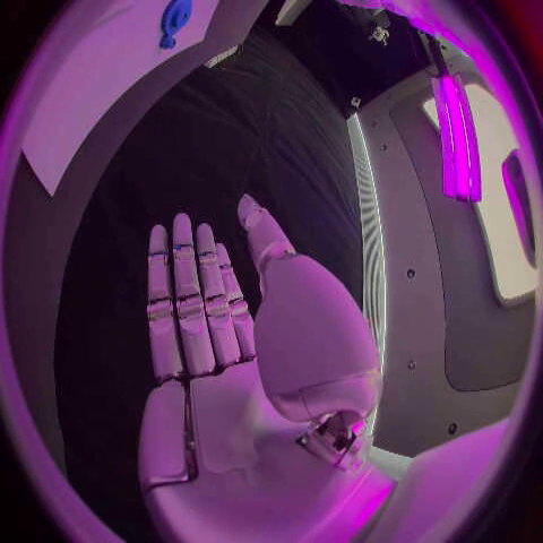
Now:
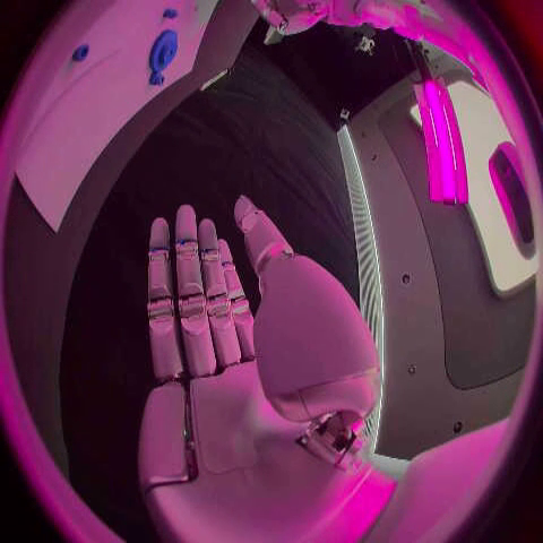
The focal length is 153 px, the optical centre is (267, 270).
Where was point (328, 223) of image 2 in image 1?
[335, 210]
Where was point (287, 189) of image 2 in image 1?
[295, 172]
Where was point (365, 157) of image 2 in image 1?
[375, 147]
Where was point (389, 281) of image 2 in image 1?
[394, 274]
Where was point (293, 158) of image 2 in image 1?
[302, 142]
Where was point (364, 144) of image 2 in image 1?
[375, 133]
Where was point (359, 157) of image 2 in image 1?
[368, 147]
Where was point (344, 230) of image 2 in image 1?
[351, 218]
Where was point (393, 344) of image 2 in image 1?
[394, 338]
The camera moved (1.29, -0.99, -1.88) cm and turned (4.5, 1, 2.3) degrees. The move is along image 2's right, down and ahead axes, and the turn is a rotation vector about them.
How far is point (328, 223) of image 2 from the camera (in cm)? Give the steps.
Match in image 1: (335, 210)
Lens distortion: too large to triangulate
Depth: about 130.6 cm
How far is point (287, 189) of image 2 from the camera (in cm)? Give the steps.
Match in image 1: (295, 172)
Lens distortion: too large to triangulate
Depth: about 102.5 cm
